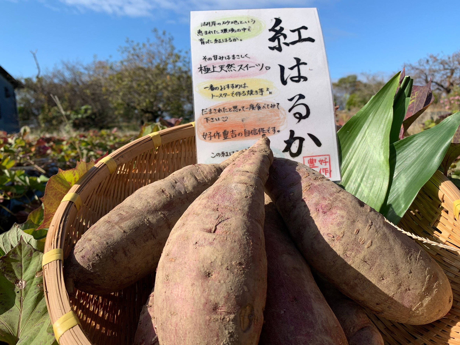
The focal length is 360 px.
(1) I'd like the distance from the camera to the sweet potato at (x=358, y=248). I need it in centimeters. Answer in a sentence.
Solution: The z-distance from the camera to the sweet potato at (x=358, y=248) is 27.0 cm.
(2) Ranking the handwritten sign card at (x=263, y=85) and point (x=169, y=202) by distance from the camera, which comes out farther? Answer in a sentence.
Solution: Of the handwritten sign card at (x=263, y=85) and point (x=169, y=202), the more distant from the viewpoint is the handwritten sign card at (x=263, y=85).
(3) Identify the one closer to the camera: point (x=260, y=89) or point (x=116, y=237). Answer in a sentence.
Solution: From the camera's viewpoint, the closer of point (x=260, y=89) and point (x=116, y=237) is point (x=116, y=237).
